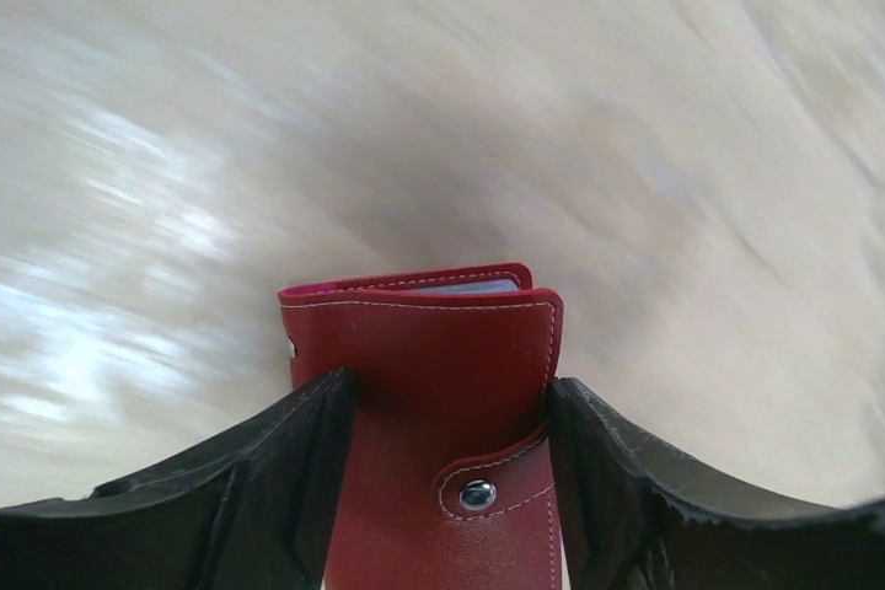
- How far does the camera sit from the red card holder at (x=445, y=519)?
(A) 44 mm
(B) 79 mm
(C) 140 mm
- C
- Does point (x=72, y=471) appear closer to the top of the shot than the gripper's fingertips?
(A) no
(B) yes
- A
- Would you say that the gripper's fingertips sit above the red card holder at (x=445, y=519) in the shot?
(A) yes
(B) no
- A
